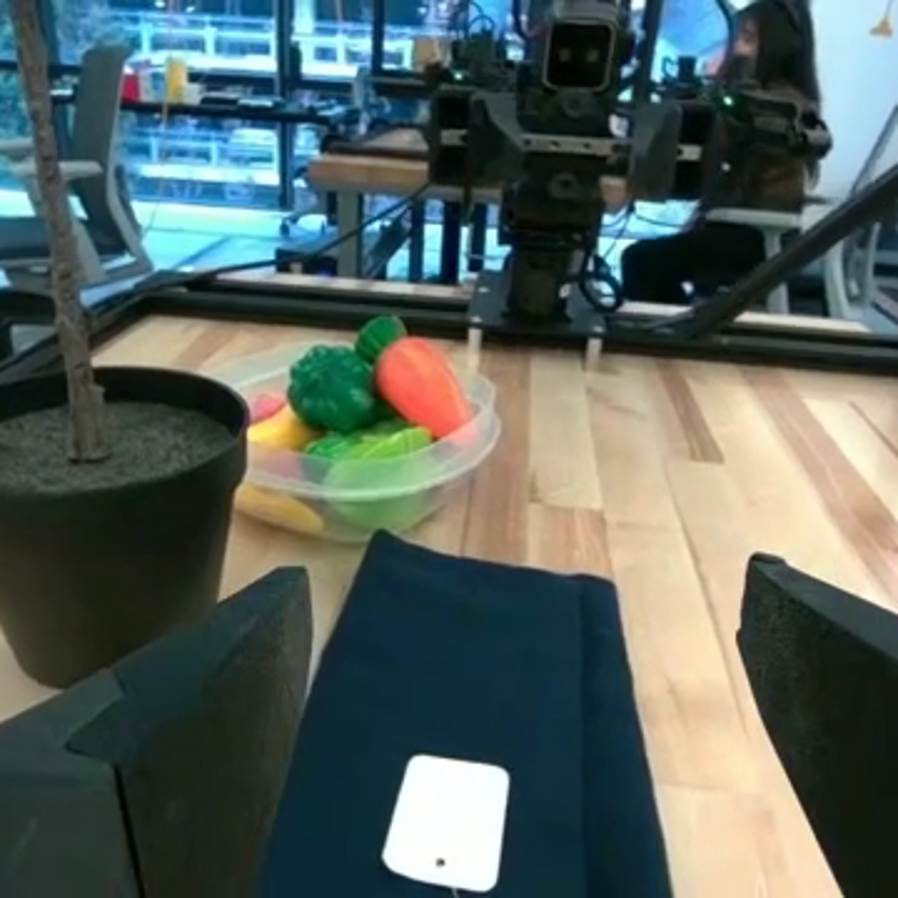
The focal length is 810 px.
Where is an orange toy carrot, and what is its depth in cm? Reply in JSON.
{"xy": [417, 382], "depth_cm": 44.7}
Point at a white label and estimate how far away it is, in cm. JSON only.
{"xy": [445, 836], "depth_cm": 25.4}
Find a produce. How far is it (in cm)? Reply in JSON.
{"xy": [333, 382], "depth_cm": 44.5}
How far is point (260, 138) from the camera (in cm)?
421.8
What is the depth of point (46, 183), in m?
0.273
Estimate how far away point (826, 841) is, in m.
0.085
